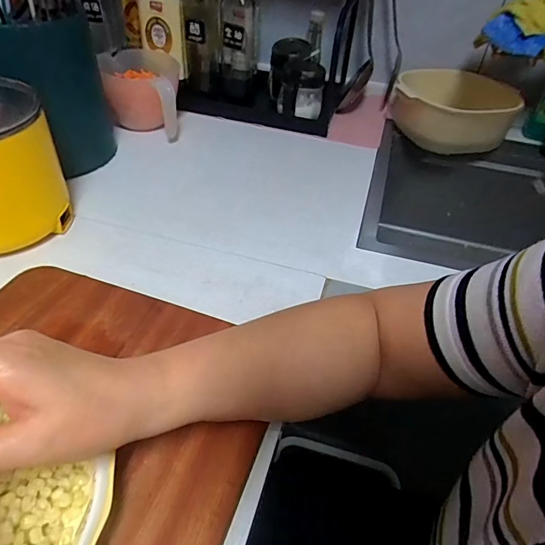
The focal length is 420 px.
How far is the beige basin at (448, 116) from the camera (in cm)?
79.2
